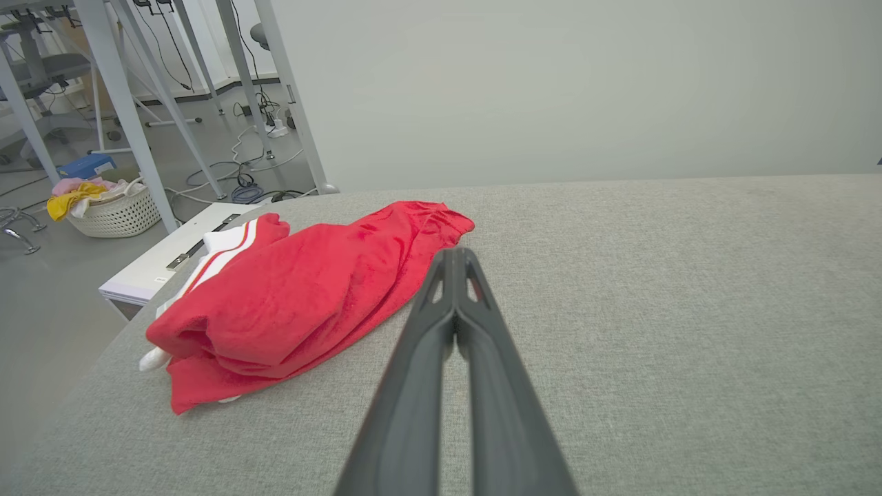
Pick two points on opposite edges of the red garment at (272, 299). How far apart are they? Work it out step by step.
Real size ≈ 23.7 cm
Endpoints: (173, 357), (438, 203)
Size in pixels = √((438 − 173)² + (357 − 203)²) = 306 px
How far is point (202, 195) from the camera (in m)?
1.300
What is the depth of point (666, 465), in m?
0.184
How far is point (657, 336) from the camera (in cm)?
24.3
